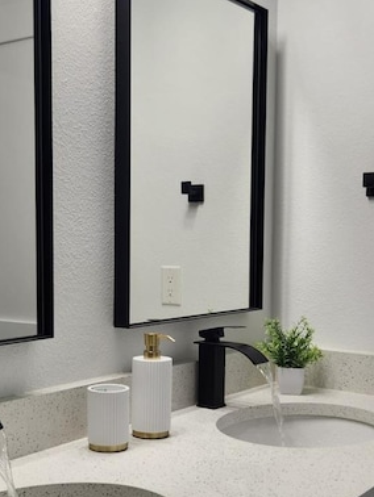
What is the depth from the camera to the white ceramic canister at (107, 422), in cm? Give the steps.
Edge pixels: (108, 383), (108, 452)
Actual size parallel to the image plane ≈ 12.6 cm
Size in the image = 452 − 383 = 69 px
Focal length ≈ 750 px
Depth = focal length × actual size ÷ size in the image = 750 × 12.6 ÷ 69 = 137.0 cm
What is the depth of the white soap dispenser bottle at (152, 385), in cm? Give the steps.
Edge pixels: (152, 331), (151, 439)
Actual size parallel to the image plane ≈ 20.7 cm
Size in the image = √((152 − 151)² + (439 − 331)²) = 108 px
Depth = focal length × actual size ÷ size in the image = 750 × 20.7 ÷ 108 = 143.8 cm
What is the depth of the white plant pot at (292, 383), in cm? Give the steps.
Edge pixels: (276, 380), (304, 380)
Actual size parallel to the image plane ≈ 7.1 cm
Size in the image = 304 − 276 = 28 px
Depth = focal length × actual size ÷ size in the image = 750 × 7.1 ÷ 28 = 190.2 cm
